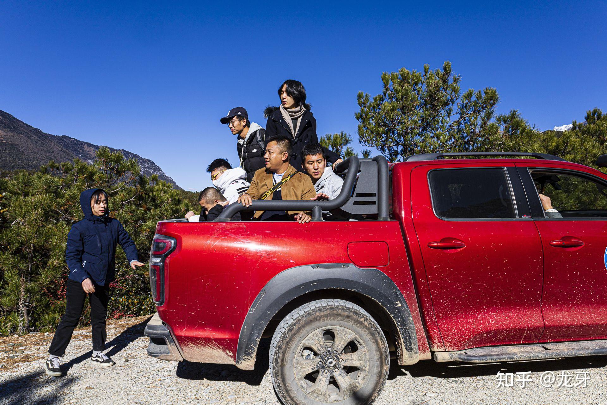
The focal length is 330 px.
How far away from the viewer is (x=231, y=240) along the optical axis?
7.45ft

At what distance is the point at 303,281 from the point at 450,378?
1.69 meters

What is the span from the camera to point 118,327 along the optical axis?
4.74 meters

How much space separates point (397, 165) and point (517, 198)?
38.3 inches

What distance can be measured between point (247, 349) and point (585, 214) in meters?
3.20

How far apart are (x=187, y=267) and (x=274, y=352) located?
0.81m

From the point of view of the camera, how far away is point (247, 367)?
7.48ft

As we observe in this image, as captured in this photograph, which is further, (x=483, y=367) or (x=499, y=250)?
(x=483, y=367)

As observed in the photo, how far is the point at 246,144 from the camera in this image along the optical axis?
4.37 meters

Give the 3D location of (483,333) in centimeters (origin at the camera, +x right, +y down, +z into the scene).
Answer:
(128, 93, 237)

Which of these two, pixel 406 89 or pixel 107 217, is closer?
pixel 107 217

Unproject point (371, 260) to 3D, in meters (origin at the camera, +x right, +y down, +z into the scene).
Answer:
(0.47, 0.40, 2.31)

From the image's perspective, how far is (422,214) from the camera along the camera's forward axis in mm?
2469

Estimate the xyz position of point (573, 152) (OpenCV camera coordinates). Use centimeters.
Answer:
(569, -104, 705)

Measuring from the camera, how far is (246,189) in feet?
12.0

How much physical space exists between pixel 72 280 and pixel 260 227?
2.23 m

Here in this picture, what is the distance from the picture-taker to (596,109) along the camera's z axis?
9.64 meters

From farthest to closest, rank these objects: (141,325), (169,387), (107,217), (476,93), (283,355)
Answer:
1. (476,93)
2. (141,325)
3. (107,217)
4. (169,387)
5. (283,355)

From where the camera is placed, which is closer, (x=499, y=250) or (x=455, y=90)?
(x=499, y=250)

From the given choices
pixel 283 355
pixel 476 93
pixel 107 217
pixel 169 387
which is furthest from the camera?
pixel 476 93

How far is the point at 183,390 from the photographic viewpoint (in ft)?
9.04

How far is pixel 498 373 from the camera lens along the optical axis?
2908mm

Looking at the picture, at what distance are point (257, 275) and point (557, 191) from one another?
302cm
